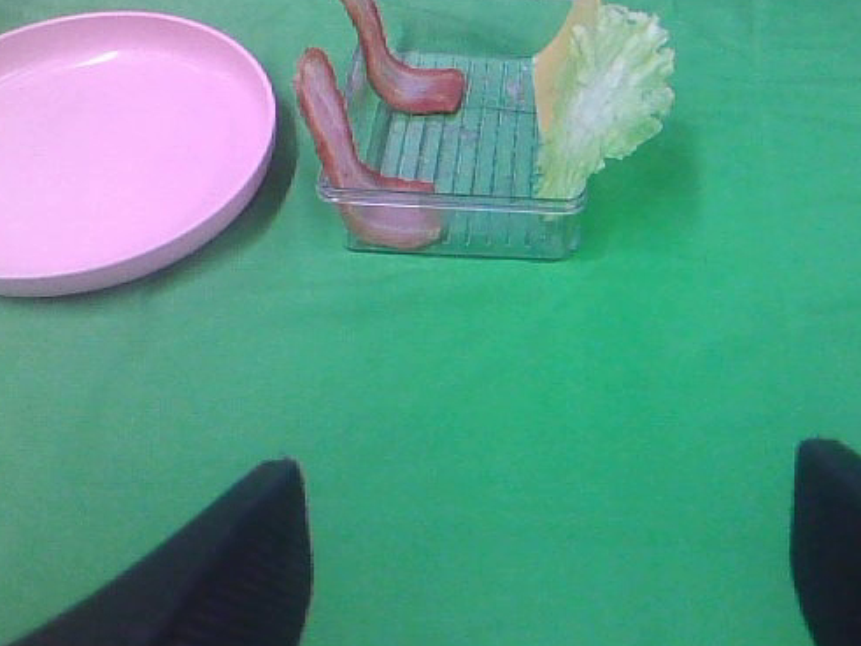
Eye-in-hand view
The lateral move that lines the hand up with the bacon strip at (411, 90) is 0.07 metres to the left.
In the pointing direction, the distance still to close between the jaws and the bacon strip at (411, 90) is 0.44 metres.
